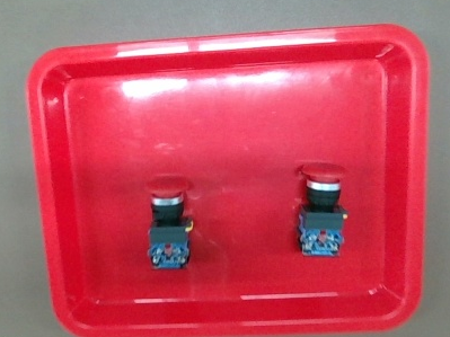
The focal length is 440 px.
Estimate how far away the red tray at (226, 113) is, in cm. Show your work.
True span ≈ 32.8 cm
Edges: (39, 194), (425, 175)
Span in pixels = √((425 − 39)² + (194 − 175)²) = 386 px
Distance from the camera = focal length × true span / span in pixels = 440 × 32.8 / 386 = 37.4 cm
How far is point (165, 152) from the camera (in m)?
0.398
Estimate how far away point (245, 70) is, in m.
0.380
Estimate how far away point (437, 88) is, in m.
0.375
